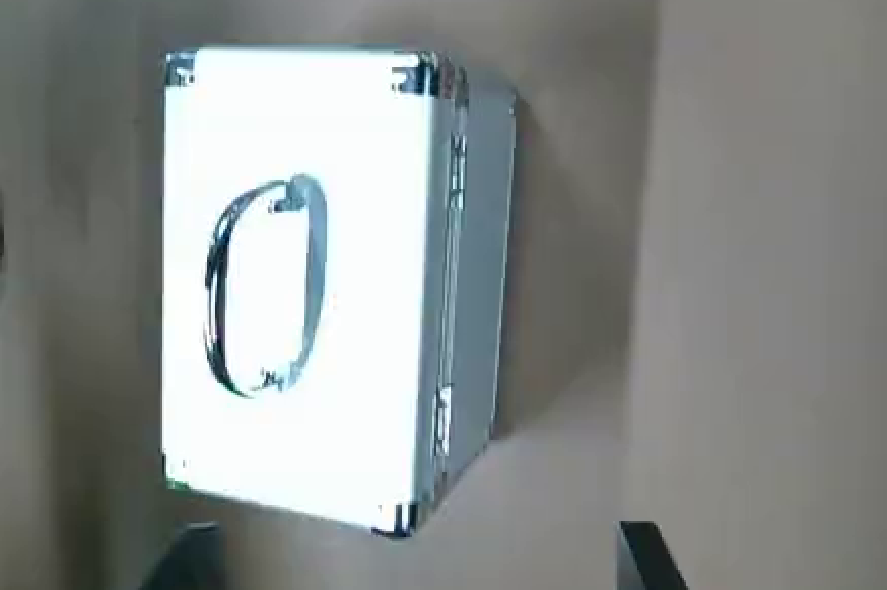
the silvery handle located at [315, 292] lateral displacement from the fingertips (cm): left by 7.0
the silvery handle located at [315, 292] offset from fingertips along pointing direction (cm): 24.6
